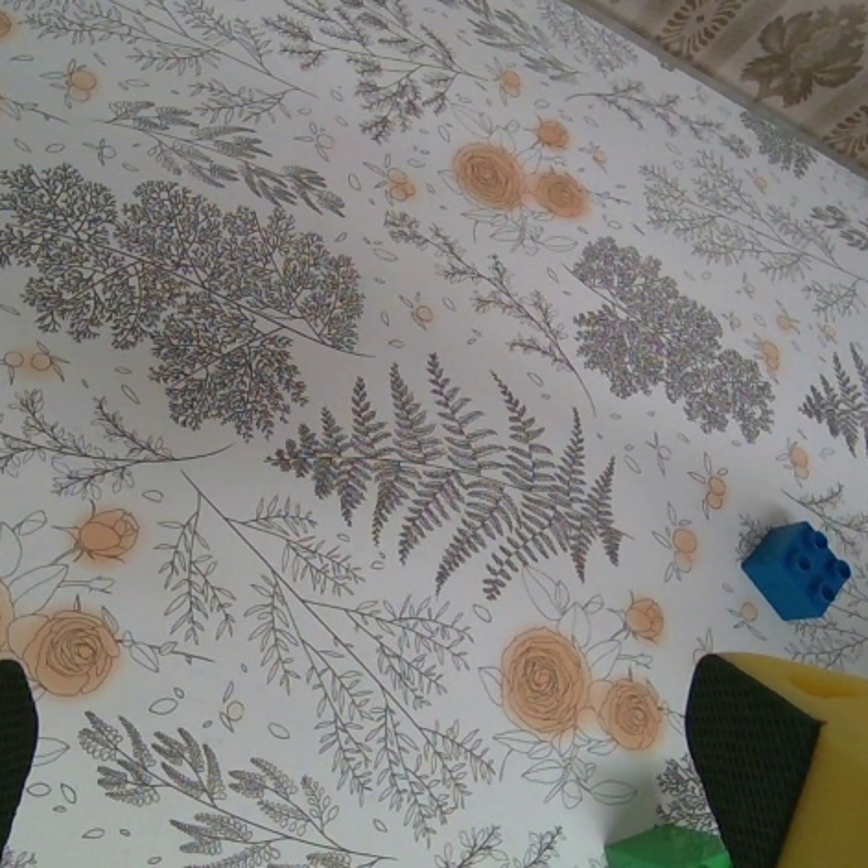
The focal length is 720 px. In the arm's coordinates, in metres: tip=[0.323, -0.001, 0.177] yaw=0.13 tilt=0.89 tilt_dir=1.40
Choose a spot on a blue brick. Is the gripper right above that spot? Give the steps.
Blue brick: at (793, 564)
Going straight down, the gripper lands at: (192, 706)
Offset right in the picture ≈ 0.256 m
Offset up in the picture ≈ 0.055 m
Picture right, in the arm's axes = (cos(yaw), sin(yaw)) = (cos(0.13), sin(0.13)) = (0.992, 0.130)
Picture up, in the arm's axes = (-sin(yaw), cos(yaw)) = (-0.130, 0.992)
Move = offset right × picture right + offset up × picture up = 0.256 × (0.992, 0.130) + 0.055 × (-0.130, 0.992) = (0.247, 0.088) m
New position = tip + move = (0.323, -0.001) + (0.247, 0.088) = (0.570, 0.087) m
Distance to move = √(0.247² + 0.088²) = 0.262 m
Lined up (within 0.02 m)? 0.262 ≥ 0.02, so no
